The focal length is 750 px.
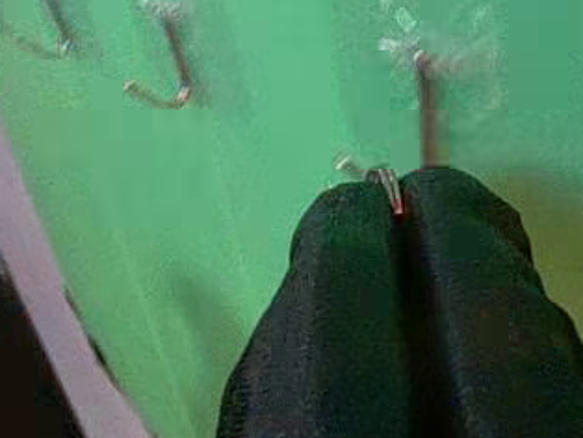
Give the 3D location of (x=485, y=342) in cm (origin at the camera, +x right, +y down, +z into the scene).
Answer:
(1.7, 1.1, 6.6)

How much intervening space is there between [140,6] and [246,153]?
50mm

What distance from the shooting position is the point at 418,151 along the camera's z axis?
129mm

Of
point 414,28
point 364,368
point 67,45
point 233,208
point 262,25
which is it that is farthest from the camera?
point 67,45

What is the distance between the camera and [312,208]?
9.4 centimetres

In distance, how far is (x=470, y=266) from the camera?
0.076m

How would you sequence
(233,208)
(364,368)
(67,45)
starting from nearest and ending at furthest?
(364,368) → (233,208) → (67,45)

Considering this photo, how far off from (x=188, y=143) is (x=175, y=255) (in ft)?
0.239

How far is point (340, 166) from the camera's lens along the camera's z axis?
0.501ft

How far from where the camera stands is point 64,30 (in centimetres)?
26.1

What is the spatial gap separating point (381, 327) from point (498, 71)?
0.053m

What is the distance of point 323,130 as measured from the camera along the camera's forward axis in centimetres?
15.1

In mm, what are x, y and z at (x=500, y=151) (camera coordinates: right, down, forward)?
(32, -10, 113)

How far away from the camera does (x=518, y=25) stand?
98mm

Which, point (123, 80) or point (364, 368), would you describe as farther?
point (123, 80)

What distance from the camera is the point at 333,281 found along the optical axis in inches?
2.89

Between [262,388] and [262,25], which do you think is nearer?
[262,388]

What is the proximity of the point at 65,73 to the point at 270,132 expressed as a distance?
0.144m

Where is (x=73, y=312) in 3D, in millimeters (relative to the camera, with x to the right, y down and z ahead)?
(-174, 73, 622)

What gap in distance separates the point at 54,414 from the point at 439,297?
88.2cm

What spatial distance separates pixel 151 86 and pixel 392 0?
116mm

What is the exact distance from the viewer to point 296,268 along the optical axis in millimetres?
80

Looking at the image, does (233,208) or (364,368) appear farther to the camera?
(233,208)
